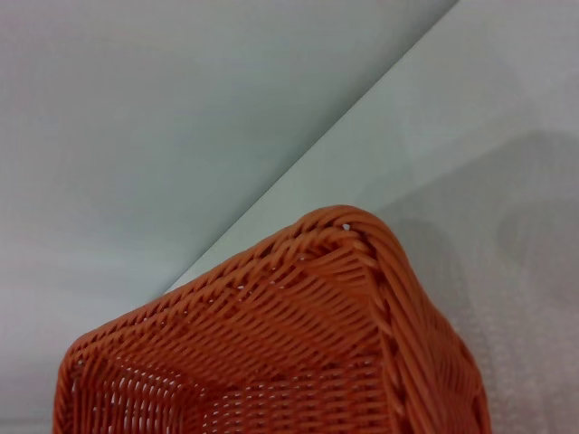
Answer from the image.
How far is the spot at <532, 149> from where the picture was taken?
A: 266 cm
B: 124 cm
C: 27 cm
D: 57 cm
C
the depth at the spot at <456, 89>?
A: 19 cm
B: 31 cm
B
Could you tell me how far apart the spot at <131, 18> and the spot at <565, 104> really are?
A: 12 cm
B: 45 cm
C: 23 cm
C
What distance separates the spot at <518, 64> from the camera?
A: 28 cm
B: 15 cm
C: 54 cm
A
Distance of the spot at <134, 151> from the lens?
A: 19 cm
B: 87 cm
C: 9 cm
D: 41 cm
D
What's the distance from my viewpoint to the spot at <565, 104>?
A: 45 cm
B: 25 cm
B
